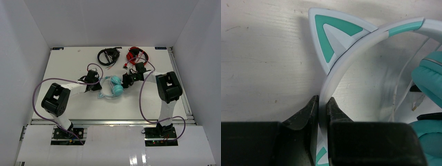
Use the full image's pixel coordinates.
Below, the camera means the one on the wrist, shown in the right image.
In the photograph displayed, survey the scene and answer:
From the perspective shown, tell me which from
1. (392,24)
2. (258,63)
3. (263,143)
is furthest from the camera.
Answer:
(258,63)

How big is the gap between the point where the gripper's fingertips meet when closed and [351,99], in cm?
4.0

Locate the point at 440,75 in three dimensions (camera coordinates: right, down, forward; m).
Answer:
(0.095, -0.008, 0.114)

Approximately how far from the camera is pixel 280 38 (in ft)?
0.399

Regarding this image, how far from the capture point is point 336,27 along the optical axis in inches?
4.02

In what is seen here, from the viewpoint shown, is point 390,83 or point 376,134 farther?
point 390,83

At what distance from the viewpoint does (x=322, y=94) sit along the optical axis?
0.123m

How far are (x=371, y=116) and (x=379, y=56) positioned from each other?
0.084 meters

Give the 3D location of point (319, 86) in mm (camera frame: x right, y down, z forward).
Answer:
(-10, 3, 150)

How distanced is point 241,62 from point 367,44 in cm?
10.6

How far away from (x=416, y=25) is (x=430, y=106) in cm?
20.7

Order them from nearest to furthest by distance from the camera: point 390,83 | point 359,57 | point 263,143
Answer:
point 263,143
point 359,57
point 390,83

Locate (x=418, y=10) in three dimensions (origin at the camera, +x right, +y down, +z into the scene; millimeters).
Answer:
(116, -95, 173)

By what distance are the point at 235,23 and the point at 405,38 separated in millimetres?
190

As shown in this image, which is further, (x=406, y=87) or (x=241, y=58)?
(x=406, y=87)

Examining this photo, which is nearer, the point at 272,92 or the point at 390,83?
the point at 272,92

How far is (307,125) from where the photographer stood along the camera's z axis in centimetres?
7.4

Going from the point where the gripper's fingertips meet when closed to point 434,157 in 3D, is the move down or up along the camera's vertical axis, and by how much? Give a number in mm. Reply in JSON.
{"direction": "down", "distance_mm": 62}

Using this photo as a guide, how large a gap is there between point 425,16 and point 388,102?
127 millimetres

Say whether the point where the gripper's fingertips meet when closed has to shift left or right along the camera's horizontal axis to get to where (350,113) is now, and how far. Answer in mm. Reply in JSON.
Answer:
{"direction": "right", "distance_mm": 33}

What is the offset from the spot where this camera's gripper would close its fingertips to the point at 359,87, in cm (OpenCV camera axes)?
(4.4, -1.3, 2.2)

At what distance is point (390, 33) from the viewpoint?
0.328 feet

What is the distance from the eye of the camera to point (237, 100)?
0.122m

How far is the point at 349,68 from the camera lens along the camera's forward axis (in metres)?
0.158

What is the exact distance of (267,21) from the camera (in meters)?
0.114

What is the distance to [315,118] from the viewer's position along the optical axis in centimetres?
11.1

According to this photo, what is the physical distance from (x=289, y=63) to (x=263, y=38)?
0.101ft
